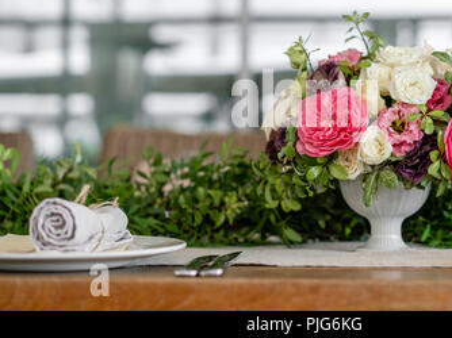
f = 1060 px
I'm trying to figure out how much farther back the white pedestal vase @ (x=385, y=211) is than the rolled white napkin @ (x=77, y=227). Any idea in meters? Answer: 0.25
Distance from camera: which is greater, the spot at (x=130, y=96) or the silver cutlery @ (x=207, y=265)? Answer: spot at (x=130, y=96)
The white linen cloth @ (x=344, y=256) or the spot at (x=71, y=121): which one is nearer the camera? Answer: white linen cloth @ (x=344, y=256)
Tell me if the spot at (x=81, y=234) is beyond 0.91m from the camera. (yes/no) Answer: yes
Report the depth value at the spot at (x=200, y=191). (in meters) Answer: 1.64
Can you measure the white pedestal vase @ (x=385, y=211) to the silver cutlery @ (x=207, y=265) in meters? Answer: 0.33
